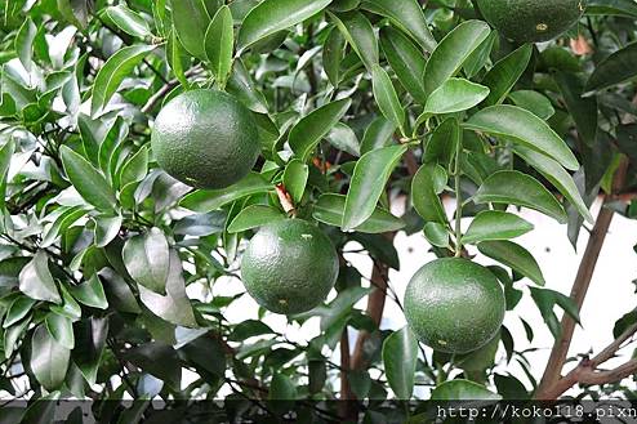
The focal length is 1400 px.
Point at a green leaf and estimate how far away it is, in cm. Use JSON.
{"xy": [522, 132], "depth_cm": 86.1}
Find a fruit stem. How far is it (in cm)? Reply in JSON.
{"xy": [458, 195], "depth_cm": 89.2}
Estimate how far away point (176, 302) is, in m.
1.033
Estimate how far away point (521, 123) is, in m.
0.866
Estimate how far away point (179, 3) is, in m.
0.870
